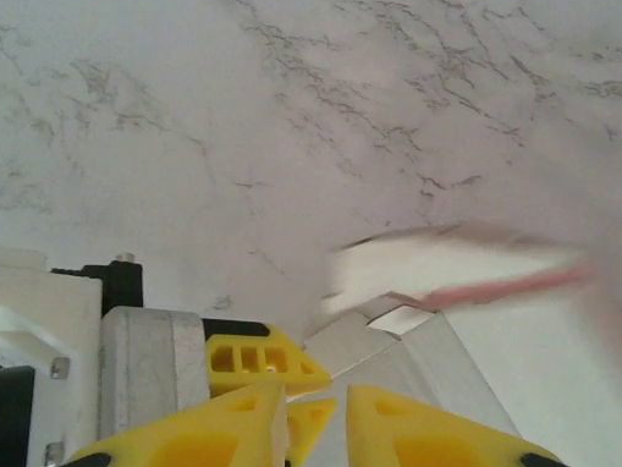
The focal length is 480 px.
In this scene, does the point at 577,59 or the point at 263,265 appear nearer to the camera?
the point at 577,59

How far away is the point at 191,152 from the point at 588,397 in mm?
249

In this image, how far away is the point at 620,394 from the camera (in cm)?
21.3

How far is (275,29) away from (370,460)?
263 mm

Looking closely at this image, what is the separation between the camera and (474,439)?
6.9 cm

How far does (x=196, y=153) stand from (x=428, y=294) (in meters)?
0.161

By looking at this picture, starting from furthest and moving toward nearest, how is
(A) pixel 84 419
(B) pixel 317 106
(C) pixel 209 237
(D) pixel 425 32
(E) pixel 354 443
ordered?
(C) pixel 209 237 > (B) pixel 317 106 > (D) pixel 425 32 > (A) pixel 84 419 > (E) pixel 354 443

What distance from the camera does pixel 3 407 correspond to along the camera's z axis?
0.535 ft

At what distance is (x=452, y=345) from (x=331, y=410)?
0.074 meters

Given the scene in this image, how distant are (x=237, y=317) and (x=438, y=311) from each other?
0.115 m

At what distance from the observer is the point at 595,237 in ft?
0.713

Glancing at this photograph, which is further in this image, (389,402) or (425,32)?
(425,32)

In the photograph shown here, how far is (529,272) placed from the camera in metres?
0.227

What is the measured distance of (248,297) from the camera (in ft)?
0.920

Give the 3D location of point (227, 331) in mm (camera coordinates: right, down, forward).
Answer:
(-33, 39, 194)

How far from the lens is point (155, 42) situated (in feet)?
1.014

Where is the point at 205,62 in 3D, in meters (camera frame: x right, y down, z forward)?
(-0.065, -0.106, 0.295)

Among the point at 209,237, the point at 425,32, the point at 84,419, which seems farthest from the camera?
the point at 209,237

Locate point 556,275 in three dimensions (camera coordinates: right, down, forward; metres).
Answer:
(0.114, 0.020, 0.223)

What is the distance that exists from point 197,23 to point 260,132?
0.086 m

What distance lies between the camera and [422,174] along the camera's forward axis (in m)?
0.246

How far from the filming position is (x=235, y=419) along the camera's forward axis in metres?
0.074
